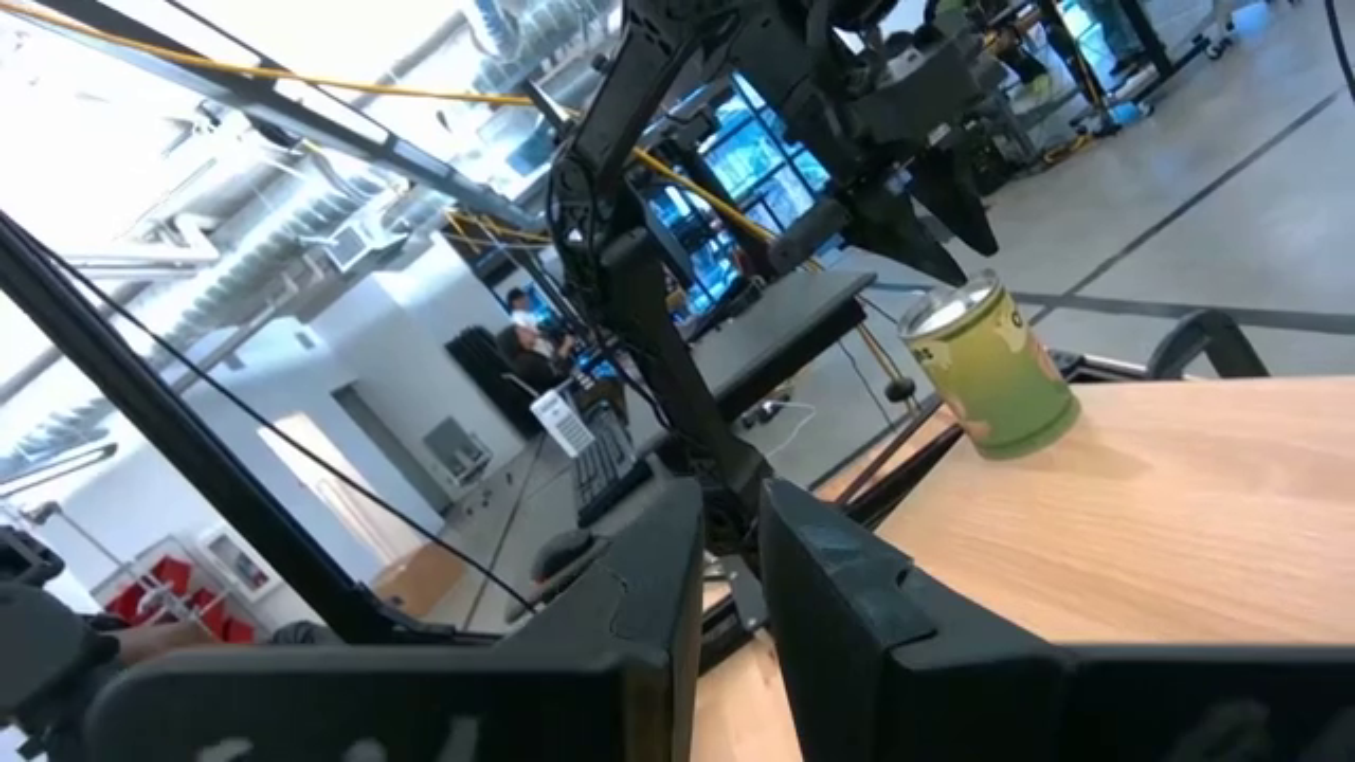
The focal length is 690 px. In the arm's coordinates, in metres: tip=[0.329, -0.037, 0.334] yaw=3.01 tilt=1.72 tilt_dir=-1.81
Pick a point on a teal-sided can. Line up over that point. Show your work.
Teal-sided can: pixel (977, 348)
Spot straight below the gripper: below the image
Offset right in the image ≈ 0.130 m
Offset up in the image ≈ 0.300 m
Image right, in the arm's axes = (cos(yaw), sin(yaw)) = (cos(3.01), sin(3.01)) = (-0.991, 0.131)
Image up, in the arm's axes = (-sin(yaw), cos(yaw)) = (-0.131, -0.991)
Move = offset right × image right + offset up × image up = 0.130 × (-0.991, 0.131) + 0.300 × (-0.131, -0.991) = (-0.168, -0.280) m
New position = tip + move = (0.329, -0.037) + (-0.168, -0.280) = (0.161, -0.317) m
Length of the move = √((-0.168)² + (-0.280)²) = 0.327 m
Lined up before the move (within 0.02 m)? 0.327 ≥ 0.02, so no
